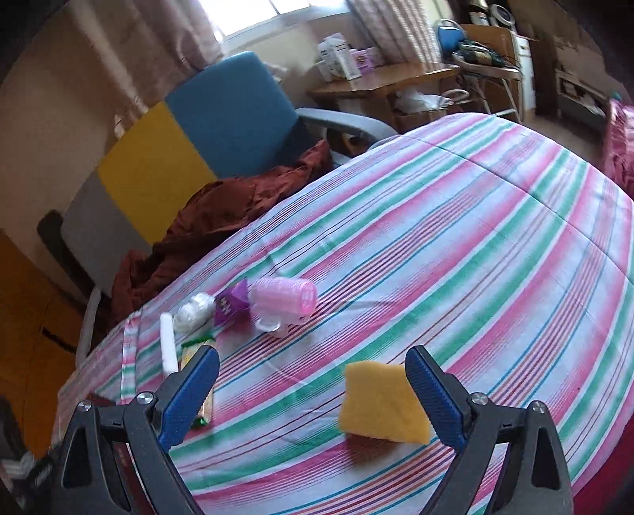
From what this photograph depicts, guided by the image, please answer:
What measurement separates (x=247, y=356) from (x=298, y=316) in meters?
0.078

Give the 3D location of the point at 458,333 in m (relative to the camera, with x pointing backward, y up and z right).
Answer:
(-0.173, -0.048, 0.123)

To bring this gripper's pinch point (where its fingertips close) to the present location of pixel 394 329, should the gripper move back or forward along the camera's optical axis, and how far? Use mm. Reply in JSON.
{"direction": "forward", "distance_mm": 73}

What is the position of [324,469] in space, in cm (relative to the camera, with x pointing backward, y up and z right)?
(-15.0, -15.5, 1.0)

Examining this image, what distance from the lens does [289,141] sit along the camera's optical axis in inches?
30.80

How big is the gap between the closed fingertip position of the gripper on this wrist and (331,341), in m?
0.097

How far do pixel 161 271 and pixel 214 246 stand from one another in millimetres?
157

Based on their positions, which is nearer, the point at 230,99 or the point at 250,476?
the point at 250,476

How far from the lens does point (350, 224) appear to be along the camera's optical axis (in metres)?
0.300

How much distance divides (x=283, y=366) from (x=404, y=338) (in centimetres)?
11.8

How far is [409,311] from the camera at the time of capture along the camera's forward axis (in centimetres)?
20.6

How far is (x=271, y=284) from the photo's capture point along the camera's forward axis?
249 millimetres

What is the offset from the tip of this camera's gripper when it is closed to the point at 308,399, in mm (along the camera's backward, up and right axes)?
(-67, -73, -4)

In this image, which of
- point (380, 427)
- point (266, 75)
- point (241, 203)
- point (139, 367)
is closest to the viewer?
point (380, 427)

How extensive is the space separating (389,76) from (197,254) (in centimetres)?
91.7

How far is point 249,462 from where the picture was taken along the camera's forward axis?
0.568 ft

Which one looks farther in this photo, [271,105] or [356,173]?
[271,105]

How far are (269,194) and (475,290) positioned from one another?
15.94 inches

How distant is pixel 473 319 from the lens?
0.173 metres

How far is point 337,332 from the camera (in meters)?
0.226

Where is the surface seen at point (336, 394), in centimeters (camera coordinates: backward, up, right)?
(-19.0, -10.0, 2.1)

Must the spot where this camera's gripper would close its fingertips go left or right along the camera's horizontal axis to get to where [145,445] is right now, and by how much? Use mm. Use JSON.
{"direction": "left", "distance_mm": 49}

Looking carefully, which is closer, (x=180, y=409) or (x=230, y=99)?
(x=180, y=409)

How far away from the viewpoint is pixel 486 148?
280 mm

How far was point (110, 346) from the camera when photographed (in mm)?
394

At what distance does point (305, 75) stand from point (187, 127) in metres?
0.660

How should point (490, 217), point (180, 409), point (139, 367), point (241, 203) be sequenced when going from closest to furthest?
point (180, 409) < point (490, 217) < point (139, 367) < point (241, 203)
